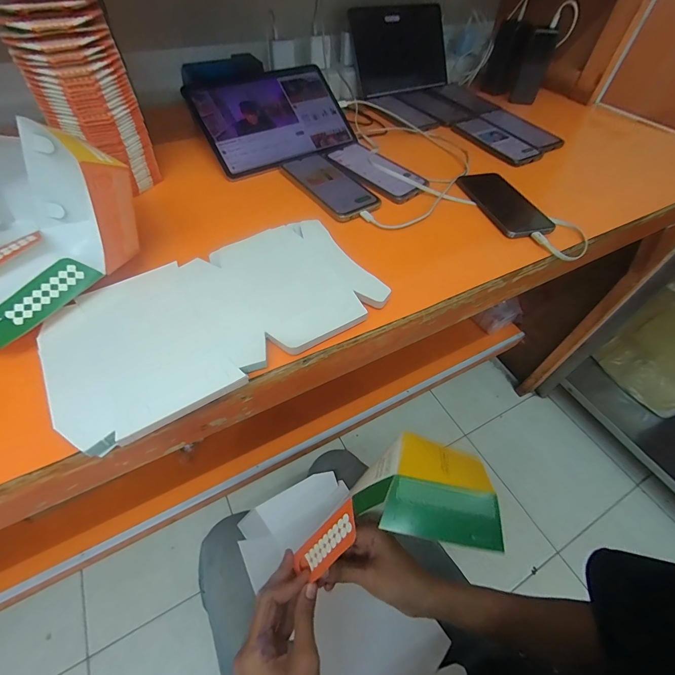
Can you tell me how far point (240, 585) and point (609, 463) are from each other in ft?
3.852

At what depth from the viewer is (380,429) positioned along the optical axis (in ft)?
3.680

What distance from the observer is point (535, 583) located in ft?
2.884

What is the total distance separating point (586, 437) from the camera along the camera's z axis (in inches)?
44.05

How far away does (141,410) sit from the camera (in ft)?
0.909

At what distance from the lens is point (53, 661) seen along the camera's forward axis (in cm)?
77.5

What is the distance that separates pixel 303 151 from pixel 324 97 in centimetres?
11.8

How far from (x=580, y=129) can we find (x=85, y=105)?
99.4cm

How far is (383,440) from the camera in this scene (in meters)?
1.120

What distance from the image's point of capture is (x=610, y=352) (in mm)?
1057

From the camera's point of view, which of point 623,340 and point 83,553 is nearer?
point 83,553

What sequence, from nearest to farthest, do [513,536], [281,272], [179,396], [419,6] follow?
[179,396] → [281,272] → [419,6] → [513,536]

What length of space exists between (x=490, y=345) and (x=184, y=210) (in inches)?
41.41

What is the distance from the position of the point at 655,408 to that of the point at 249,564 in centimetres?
122.4

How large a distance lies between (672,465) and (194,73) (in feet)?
5.166

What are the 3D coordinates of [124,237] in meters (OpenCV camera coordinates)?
(-0.219, -0.103, 0.347)

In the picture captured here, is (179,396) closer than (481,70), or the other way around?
(179,396)

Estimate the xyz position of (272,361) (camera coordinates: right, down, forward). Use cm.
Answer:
(-6.4, 2.3, 33.1)

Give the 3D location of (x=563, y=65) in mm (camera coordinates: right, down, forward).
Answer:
(524, -631, 782)

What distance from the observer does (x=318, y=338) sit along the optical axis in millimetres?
337

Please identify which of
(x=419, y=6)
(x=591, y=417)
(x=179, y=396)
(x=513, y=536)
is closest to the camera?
(x=179, y=396)

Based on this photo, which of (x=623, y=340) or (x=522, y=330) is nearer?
(x=623, y=340)

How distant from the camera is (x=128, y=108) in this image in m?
0.433
